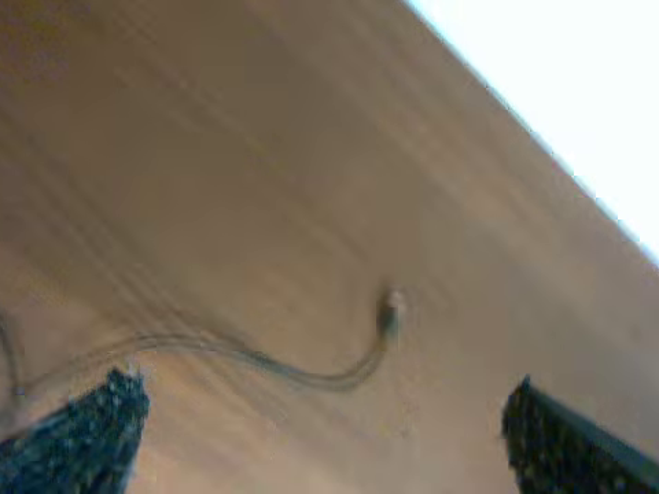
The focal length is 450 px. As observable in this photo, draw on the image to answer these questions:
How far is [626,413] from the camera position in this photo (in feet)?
1.587

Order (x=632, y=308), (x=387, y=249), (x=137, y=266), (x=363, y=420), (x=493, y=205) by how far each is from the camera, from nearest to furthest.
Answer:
(x=137, y=266) < (x=363, y=420) < (x=387, y=249) < (x=493, y=205) < (x=632, y=308)

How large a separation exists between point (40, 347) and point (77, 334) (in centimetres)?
2.2

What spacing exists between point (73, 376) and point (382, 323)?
232 mm

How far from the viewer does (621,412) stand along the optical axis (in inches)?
18.91

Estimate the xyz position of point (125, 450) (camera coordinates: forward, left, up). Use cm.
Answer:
(8.9, 4.1, -4.1)

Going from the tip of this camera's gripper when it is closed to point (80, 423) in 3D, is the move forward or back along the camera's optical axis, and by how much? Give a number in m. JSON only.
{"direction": "back", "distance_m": 0.022}

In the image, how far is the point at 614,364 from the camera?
491 mm

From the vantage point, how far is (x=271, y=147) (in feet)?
1.227

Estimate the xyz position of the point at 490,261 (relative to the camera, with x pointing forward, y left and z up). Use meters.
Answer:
(0.447, -0.162, -0.014)

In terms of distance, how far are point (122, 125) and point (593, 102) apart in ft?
1.457

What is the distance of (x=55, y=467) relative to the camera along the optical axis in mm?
67

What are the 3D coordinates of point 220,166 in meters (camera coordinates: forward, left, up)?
(0.353, 0.086, 0.063)

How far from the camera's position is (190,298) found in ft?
1.064

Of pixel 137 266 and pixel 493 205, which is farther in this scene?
pixel 493 205

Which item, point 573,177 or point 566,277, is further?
point 573,177

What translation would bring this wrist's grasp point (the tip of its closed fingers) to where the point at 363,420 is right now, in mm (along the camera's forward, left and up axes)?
(264, -27, -106)

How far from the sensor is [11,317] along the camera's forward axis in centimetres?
27.8

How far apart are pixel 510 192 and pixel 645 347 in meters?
0.256

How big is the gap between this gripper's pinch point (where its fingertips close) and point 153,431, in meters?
0.251

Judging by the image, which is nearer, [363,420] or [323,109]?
[363,420]

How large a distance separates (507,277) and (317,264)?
208 millimetres

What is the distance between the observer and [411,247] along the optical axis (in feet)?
1.347

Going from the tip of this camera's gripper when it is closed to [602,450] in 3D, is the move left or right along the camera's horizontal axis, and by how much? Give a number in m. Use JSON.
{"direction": "right", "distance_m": 0.043}

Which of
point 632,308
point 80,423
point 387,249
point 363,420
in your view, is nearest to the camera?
point 80,423

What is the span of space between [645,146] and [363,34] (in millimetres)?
314

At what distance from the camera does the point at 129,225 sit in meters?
0.317
